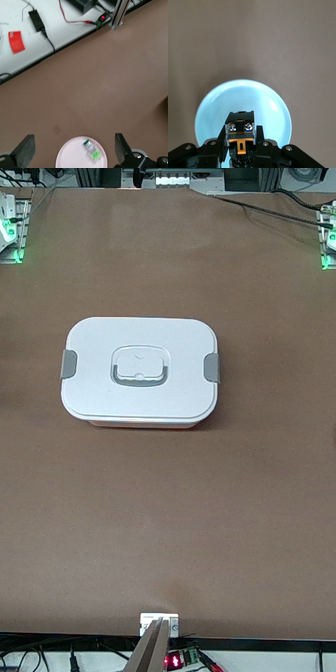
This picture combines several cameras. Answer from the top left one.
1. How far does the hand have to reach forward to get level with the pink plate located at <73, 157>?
315 millimetres
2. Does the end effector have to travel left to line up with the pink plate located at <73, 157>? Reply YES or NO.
YES
